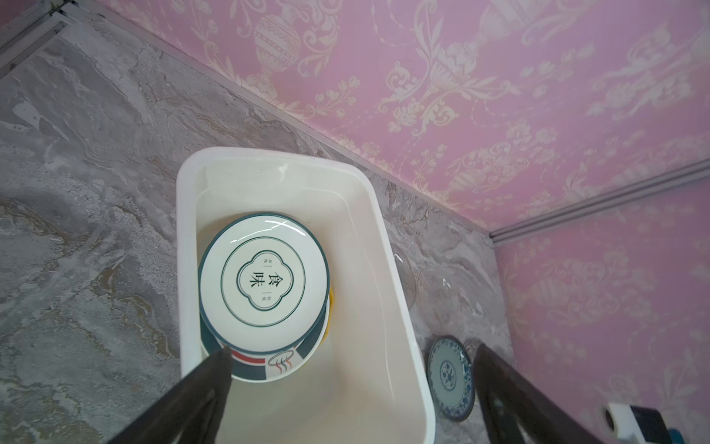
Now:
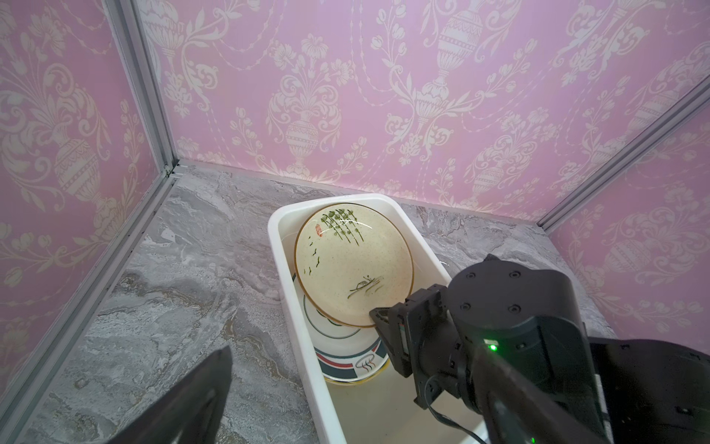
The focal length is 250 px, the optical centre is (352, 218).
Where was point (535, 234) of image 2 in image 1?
[485, 244]
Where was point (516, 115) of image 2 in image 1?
[527, 126]
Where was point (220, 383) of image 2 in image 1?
on the gripper
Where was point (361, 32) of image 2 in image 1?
out of view
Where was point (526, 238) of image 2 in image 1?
[476, 247]
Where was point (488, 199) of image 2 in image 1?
[459, 198]
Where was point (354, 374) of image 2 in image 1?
[263, 374]
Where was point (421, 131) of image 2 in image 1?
[425, 101]
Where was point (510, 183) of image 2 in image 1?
[486, 191]
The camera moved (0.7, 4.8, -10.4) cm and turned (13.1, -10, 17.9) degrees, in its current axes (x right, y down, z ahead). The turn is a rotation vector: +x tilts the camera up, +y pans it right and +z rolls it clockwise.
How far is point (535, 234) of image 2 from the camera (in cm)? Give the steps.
Match in image 1: (485, 244)
Lens distortion: small
With the camera's turn undone = (485, 244) rotated by (-13.1, 10, -17.9) degrees = (564, 253)
Shift in x = 564 − 535 = 29 px
Pixels from centre = 564 − 352 = 212 px
Depth = (focal length × move right − pixels from centre × move ahead) ÷ shift = (250 × 0.7 − 212 × (-10.4)) ÷ 29 = (175 − (-2204.8)) ÷ 29 = 2379.8 ÷ 29 = 82.1 cm
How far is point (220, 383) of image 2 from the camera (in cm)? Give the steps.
Match in image 1: it moves with the camera, so can't triangulate
Depth ≈ 8.8 cm
